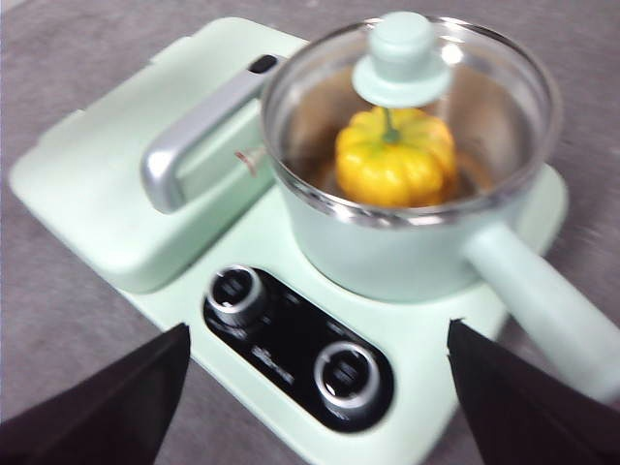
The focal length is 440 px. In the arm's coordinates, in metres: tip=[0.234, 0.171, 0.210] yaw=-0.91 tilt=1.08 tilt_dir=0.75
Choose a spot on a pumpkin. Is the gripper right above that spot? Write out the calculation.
Pumpkin: at (395, 158)
Where the gripper would land: (361, 453)
Gap right in the image ≈ 0.036 m
Gap up in the image ≈ 0.152 m
Image right, in the arm's axes = (cos(yaw), sin(yaw)) = (cos(-0.91), sin(-0.91)) = (0.614, -0.790)
Image up, in the arm's axes = (-sin(yaw), cos(yaw)) = (0.790, 0.614)
Move = gap right · image right + gap up · image up = 0.036 · (0.614, -0.790) + 0.152 · (0.790, 0.614) = (0.142, 0.065) m
Target = tip + move = (0.234, 0.171) + (0.142, 0.065) = (0.376, 0.236) m
Length of the move = √(0.142² + 0.065²) = 0.156 m
Lined up (within 0.02 m)? 0.156 ≥ 0.02, so no
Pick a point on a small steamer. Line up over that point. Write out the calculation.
Small steamer: at (407, 232)
Where the gripper would land: (361, 453)
Gap right in the image ≈ 0.033 m
Gap up in the image ≈ 0.075 m
Image right, in the arm's axes = (cos(yaw), sin(yaw)) = (cos(-0.91), sin(-0.91)) = (0.614, -0.790)
Image up, in the arm's axes = (-sin(yaw), cos(yaw)) = (0.790, 0.614)
Move = gap right · image right + gap up · image up = 0.033 · (0.614, -0.790) + 0.075 · (0.790, 0.614) = (0.080, 0.020) m
Target = tip + move = (0.234, 0.171) + (0.080, 0.020) = (0.314, 0.191) m
Length of the move = √(0.080² + 0.020²) = 0.082 m
Already lined up (within 0.02 m)? 0.082 ≥ 0.02, so no
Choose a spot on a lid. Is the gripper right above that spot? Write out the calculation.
Lid: at (407, 73)
Where the gripper would land: (361, 453)
Gap right in the image ≈ 0.041 m
Gap up in the image ≈ 0.136 m
Image right, in the arm's axes = (cos(yaw), sin(yaw)) = (cos(-0.91), sin(-0.91)) = (0.614, -0.790)
Image up, in the arm's axes = (-sin(yaw), cos(yaw)) = (0.790, 0.614)
Move = gap right · image right + gap up · image up = 0.041 · (0.614, -0.790) + 0.136 · (0.790, 0.614) = (0.133, 0.051) m
Target = tip + move = (0.234, 0.171) + (0.133, 0.051) = (0.367, 0.222) m
Length of the move = √(0.133² + 0.051²) = 0.142 m
Lined up (within 0.02 m)? 0.142 ≥ 0.02, so no
